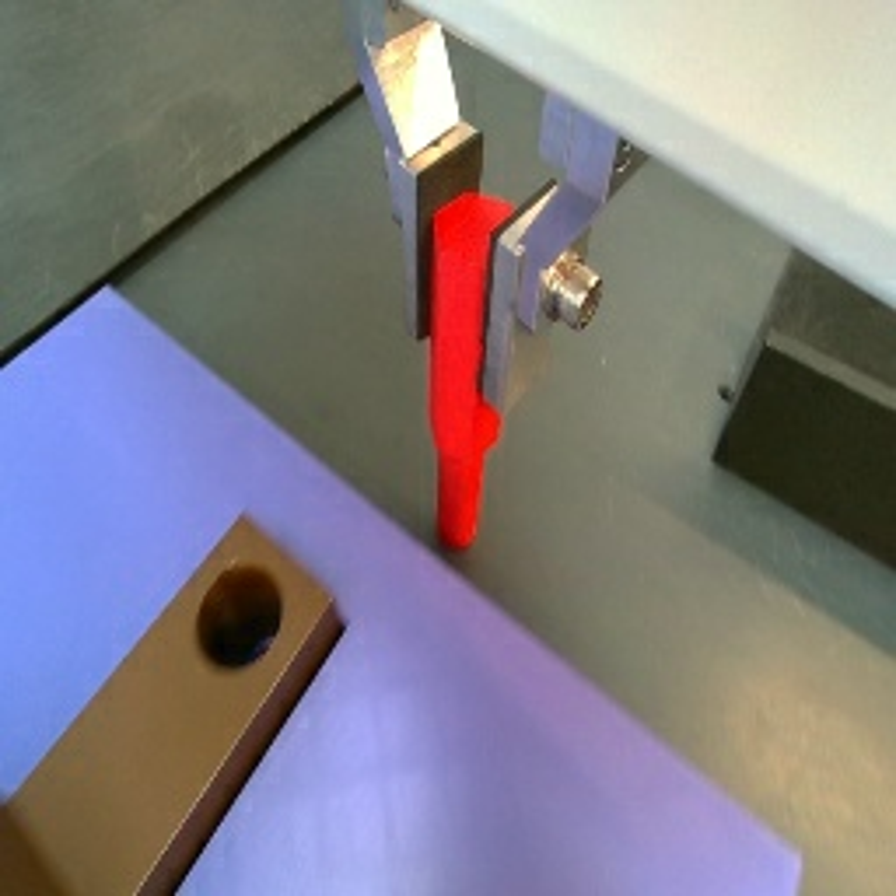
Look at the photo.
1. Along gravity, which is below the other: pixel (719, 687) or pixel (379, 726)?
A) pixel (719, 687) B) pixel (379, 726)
A
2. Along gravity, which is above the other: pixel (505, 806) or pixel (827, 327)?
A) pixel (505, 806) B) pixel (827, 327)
A
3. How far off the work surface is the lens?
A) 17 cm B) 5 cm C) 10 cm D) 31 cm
A
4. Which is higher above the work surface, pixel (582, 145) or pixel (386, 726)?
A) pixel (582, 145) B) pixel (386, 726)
A
